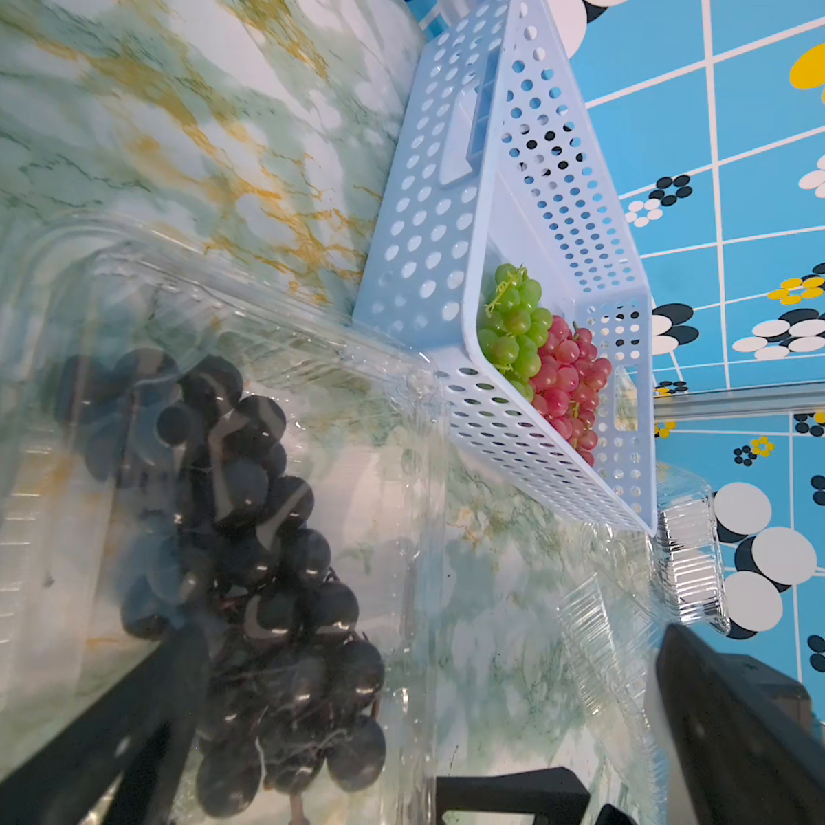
Distance from the claw tips to the container at column 68, row 548 is estimated at 11.3 cm.
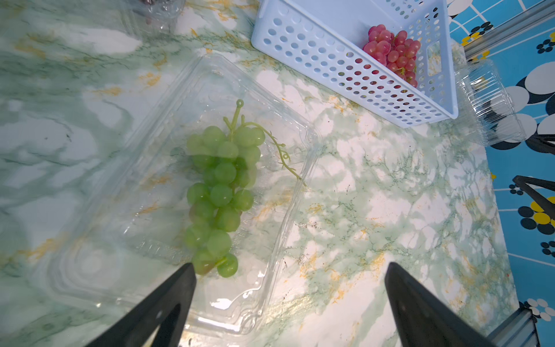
Distance from the claw tips to the basket at column 315, row 39 is estimated at 21.9 cm.
